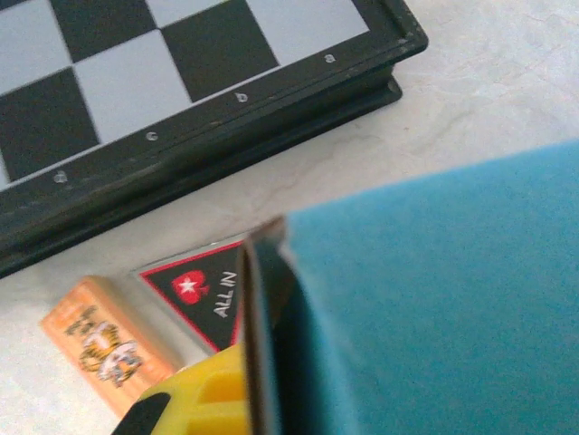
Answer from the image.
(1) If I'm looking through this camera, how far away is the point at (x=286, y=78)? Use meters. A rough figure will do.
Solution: 0.14 metres
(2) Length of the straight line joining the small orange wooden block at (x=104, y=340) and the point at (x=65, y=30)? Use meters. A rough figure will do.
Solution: 0.14 metres
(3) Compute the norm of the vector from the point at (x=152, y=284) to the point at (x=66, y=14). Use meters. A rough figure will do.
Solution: 0.13 metres
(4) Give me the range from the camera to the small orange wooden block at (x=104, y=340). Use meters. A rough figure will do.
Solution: 0.15 metres
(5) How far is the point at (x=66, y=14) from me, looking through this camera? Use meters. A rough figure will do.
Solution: 0.16 metres
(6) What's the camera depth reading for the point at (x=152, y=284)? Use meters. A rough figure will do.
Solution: 0.16 metres
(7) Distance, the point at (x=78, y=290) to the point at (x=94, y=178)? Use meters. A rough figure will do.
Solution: 0.05 metres
